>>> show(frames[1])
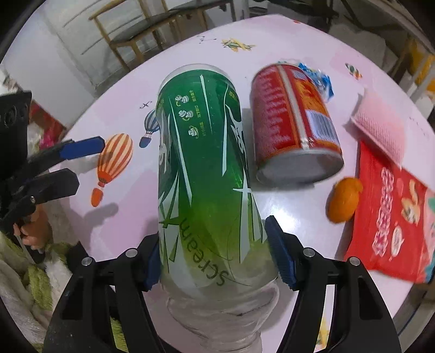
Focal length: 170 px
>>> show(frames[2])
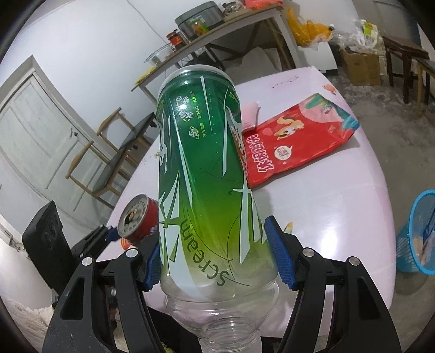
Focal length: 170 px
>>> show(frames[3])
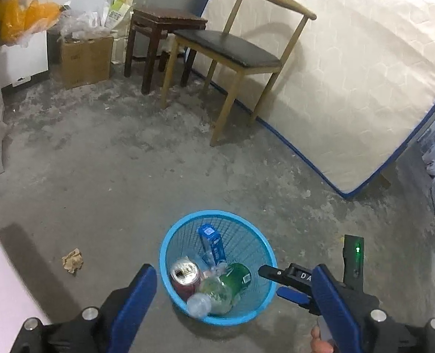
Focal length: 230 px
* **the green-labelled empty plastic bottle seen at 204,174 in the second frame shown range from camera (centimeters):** 8.6
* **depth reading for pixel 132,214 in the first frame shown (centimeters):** 15.4
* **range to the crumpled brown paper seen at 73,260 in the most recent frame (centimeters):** 51.7
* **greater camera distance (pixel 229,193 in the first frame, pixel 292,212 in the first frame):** pixel 292,212 in the first frame
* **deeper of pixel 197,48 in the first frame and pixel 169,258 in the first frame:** pixel 197,48 in the first frame
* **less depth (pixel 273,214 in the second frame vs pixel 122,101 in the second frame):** pixel 273,214 in the second frame
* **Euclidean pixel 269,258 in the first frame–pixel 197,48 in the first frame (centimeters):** 31.1
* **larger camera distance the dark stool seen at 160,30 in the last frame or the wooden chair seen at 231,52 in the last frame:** dark stool
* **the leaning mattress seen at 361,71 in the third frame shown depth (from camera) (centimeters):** 82.5
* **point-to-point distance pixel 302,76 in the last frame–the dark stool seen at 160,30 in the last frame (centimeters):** 72.4
